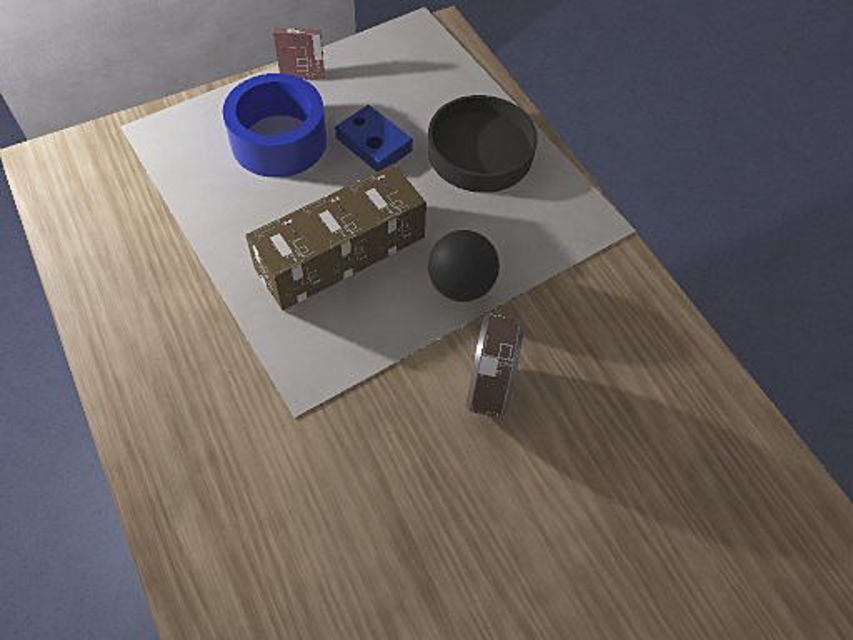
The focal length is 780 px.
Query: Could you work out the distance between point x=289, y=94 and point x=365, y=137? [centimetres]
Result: about 9.6 centimetres
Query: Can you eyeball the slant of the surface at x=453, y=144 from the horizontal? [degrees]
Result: about 0 deg
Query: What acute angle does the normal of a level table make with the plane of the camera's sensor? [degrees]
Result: about 59 deg
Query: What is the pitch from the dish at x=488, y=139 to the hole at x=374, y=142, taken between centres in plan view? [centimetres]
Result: about 11.4 centimetres
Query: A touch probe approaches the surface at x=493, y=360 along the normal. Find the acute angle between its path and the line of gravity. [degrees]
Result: about 23 deg
